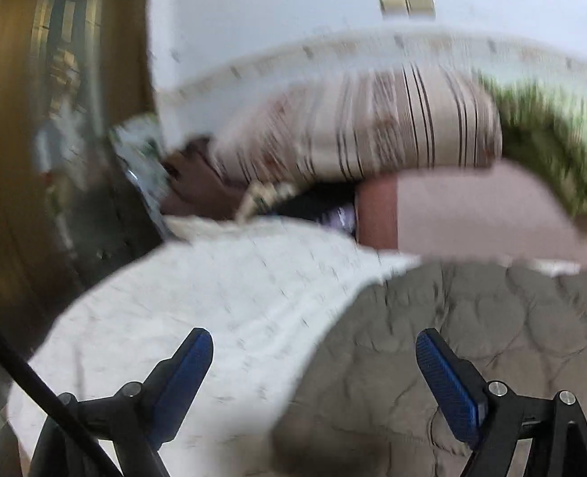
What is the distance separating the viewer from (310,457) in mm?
155

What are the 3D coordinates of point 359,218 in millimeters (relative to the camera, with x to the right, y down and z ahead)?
(162, -50, 661)

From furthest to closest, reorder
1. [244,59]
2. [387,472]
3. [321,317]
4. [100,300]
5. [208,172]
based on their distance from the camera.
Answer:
1. [244,59]
2. [208,172]
3. [100,300]
4. [321,317]
5. [387,472]

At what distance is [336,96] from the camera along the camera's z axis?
649 mm

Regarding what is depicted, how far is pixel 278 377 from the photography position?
315 mm

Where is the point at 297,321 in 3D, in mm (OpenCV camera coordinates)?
(5, 128, 413)

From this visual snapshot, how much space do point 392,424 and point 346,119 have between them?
0.596 metres

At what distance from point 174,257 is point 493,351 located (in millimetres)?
681

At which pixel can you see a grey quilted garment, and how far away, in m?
(496, 349), 0.184 m

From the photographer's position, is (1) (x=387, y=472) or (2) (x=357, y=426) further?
(2) (x=357, y=426)

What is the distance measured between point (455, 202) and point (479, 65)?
49.0 centimetres

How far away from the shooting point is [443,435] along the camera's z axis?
5.38 inches

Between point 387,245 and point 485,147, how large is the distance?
12.77 inches

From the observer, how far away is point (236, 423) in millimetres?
255

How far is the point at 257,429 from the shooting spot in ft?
0.813

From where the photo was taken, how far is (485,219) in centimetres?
48.7

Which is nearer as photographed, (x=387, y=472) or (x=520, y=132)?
(x=387, y=472)

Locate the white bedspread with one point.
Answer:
(228, 295)

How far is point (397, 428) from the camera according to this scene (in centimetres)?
15.4
